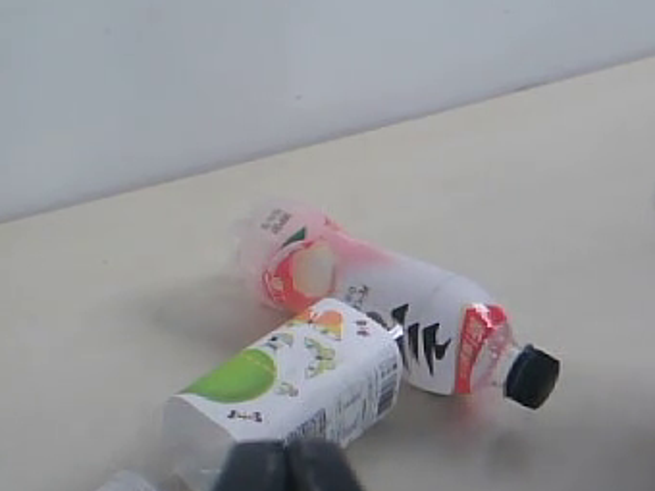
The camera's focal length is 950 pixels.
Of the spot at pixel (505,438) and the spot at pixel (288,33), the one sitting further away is the spot at pixel (288,33).
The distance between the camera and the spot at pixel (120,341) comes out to 56.0cm.
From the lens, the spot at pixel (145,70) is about 66.2cm away.
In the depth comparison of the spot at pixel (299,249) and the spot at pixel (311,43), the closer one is the spot at pixel (299,249).
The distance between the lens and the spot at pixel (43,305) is 58.5cm.
